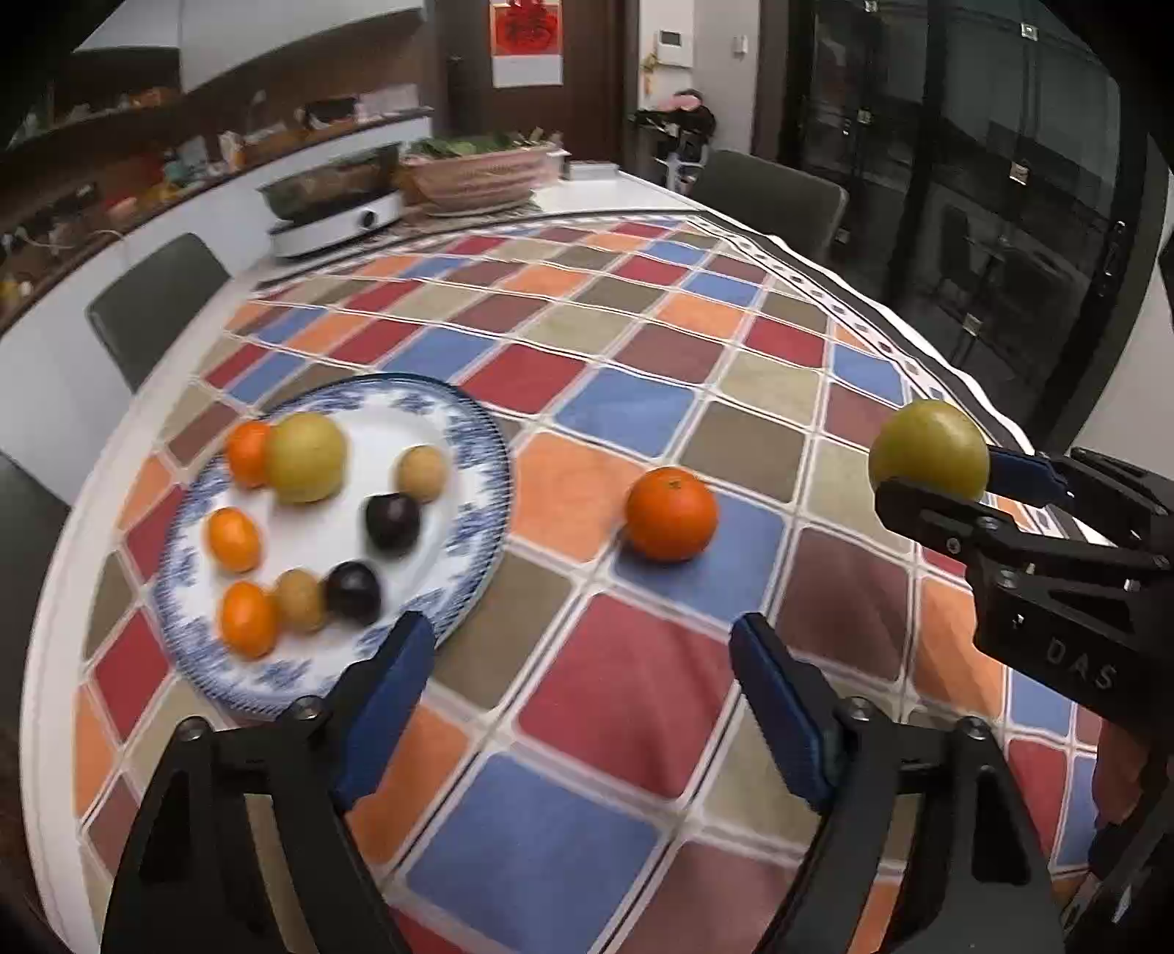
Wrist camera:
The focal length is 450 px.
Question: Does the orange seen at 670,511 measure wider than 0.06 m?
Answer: No

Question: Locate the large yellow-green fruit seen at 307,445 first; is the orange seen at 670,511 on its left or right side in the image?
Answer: Right

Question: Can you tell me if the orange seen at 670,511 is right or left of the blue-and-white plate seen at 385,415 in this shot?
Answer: Right

